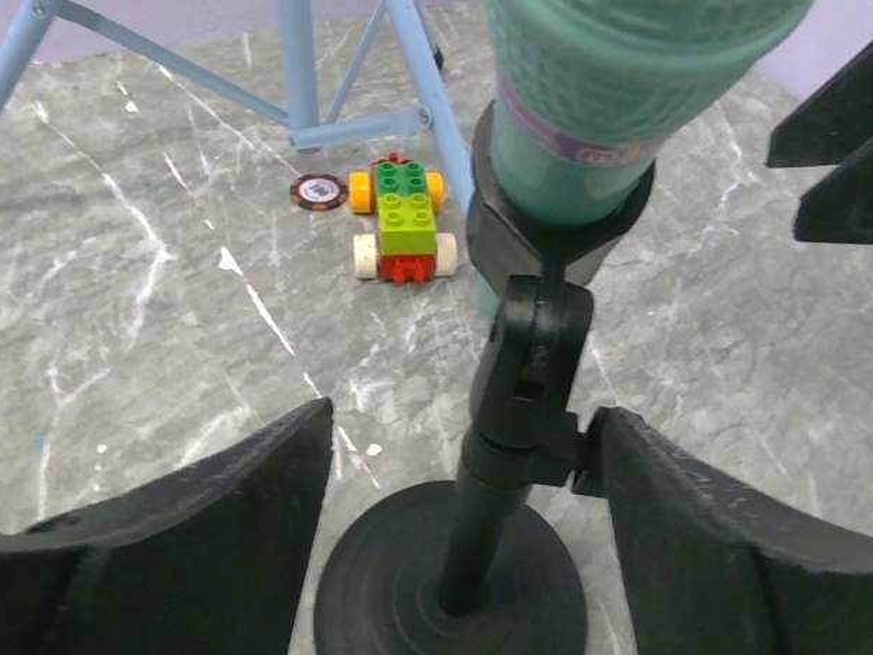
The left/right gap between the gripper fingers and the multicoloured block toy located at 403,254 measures 48 mm left.
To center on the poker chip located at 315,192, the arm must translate left.
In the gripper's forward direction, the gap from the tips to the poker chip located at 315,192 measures 272 mm.
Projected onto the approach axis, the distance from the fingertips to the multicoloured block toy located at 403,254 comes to 188 mm.
